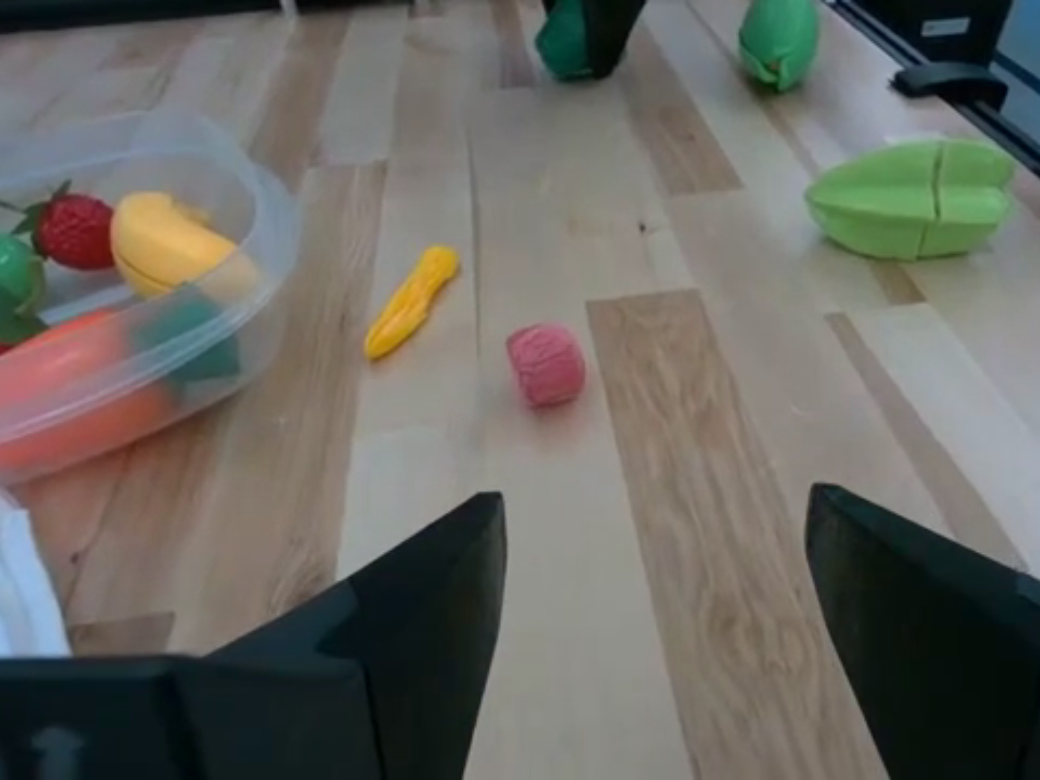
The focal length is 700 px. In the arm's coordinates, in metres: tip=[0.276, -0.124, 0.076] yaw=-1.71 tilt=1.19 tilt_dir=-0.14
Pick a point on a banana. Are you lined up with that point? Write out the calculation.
Banana: at (170, 248)
Where the gripper would land, going straight down: (631, 755)
Error right in the picture ≈ -0.169 m
Error up in the picture ≈ 0.167 m
Picture right, in the arm's axes = (cos(yaw), sin(yaw)) = (cos(-1.71), sin(-1.71)) = (-0.139, -0.990)
Picture up, in the arm's axes = (-sin(yaw), cos(yaw)) = (0.990, -0.139)
Move = error right × picture right + error up × picture up = -0.169 × (-0.139, -0.990) + 0.167 × (0.990, -0.139) = (0.189, 0.144) m
Goal = tip + move = (0.276, -0.124) + (0.189, 0.144) = (0.465, 0.020) m
Length of the move = √(0.189² + 0.144²) = 0.238 m
Lined up (within 0.02 m)? 0.238 ≥ 0.02, so no
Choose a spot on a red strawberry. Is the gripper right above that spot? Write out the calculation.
Red strawberry: at (68, 219)
Where the gripper would land, going straight down: (631, 755)
Error right in the picture ≈ -0.229 m
Error up in the picture ≈ 0.199 m
Picture right, in the arm's axes = (cos(yaw), sin(yaw)) = (cos(-1.71), sin(-1.71)) = (-0.139, -0.990)
Picture up, in the arm's axes = (-sin(yaw), cos(yaw)) = (0.990, -0.139)
Move = error right × picture right + error up × picture up = -0.229 × (-0.139, -0.990) + 0.199 × (0.990, -0.139) = (0.229, 0.199) m
Goal = tip + move = (0.276, -0.124) + (0.229, 0.199) = (0.505, 0.075) m
Length of the move = √(0.229² + 0.199²) = 0.303 m
Lined up (within 0.02 m)? 0.303 ≥ 0.02, so no
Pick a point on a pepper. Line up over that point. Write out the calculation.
Pepper: at (399, 321)
Where the gripper would land, going straight down: (631, 755)
Error right in the picture ≈ -0.083 m
Error up in the picture ≈ 0.156 m
Picture right, in the arm's axes = (cos(yaw), sin(yaw)) = (cos(-1.71), sin(-1.71)) = (-0.139, -0.990)
Picture up, in the arm's axes = (-sin(yaw), cos(yaw)) = (0.990, -0.139)
Move = error right × picture right + error up × picture up = -0.083 × (-0.139, -0.990) + 0.156 × (0.990, -0.139) = (0.166, 0.060) m
Goal = tip + move = (0.276, -0.124) + (0.166, 0.060) = (0.442, -0.064) m
Length of the move = √(0.166² + 0.060²) = 0.177 m
Already lined up (within 0.02 m)? 0.177 ≥ 0.02, so no
